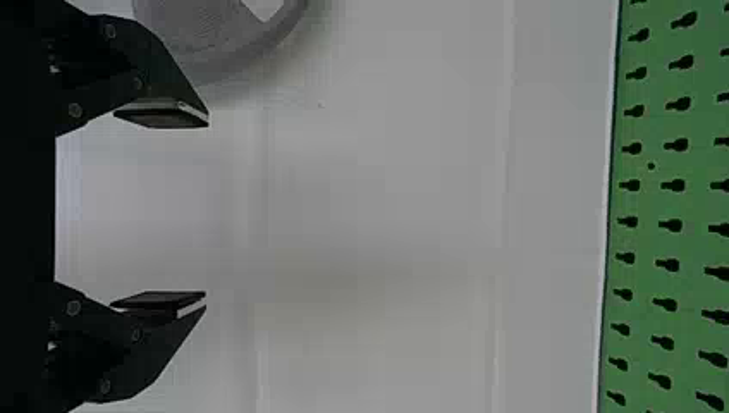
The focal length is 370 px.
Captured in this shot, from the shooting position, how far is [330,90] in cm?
33.4

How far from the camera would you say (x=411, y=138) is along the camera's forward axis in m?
0.37

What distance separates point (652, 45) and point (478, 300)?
39.9 centimetres

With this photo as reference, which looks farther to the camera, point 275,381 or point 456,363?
point 456,363

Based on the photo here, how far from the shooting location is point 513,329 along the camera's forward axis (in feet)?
1.48

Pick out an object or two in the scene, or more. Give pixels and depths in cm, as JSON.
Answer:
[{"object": "wheel", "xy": [193, 33], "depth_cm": 26.9}]

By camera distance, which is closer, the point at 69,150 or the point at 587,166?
the point at 69,150

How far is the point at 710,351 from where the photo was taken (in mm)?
420

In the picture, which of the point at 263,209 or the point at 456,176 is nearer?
the point at 263,209

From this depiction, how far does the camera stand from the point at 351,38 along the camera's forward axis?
33.9 centimetres

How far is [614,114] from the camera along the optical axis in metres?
0.52

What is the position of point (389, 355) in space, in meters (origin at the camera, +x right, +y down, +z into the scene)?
(0.023, 0.148, 0.376)

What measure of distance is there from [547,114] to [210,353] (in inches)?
17.74

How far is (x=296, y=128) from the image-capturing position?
0.32 metres

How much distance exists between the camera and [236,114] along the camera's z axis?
30.3 centimetres

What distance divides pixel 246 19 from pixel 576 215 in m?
0.45

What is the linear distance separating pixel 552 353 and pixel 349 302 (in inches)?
12.29

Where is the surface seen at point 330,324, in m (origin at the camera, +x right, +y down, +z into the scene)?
(-0.033, 0.107, 0.347)
